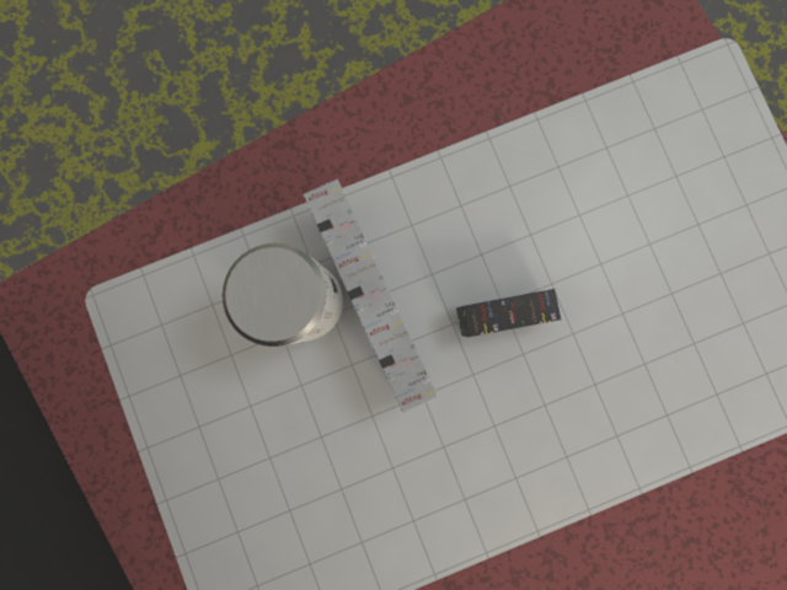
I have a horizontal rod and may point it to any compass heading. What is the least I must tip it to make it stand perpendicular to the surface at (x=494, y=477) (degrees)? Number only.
90

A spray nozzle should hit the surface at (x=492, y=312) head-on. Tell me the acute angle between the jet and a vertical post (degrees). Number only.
0

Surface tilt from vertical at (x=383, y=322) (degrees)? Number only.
90

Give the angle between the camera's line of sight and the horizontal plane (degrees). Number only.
86

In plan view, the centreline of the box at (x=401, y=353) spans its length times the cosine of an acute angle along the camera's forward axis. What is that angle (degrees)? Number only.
25

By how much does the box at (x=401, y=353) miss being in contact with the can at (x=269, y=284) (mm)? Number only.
8

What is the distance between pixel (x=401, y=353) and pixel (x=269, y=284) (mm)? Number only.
116

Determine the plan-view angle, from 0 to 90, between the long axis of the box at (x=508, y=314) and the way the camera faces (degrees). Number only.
79

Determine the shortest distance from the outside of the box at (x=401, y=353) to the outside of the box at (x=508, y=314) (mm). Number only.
46

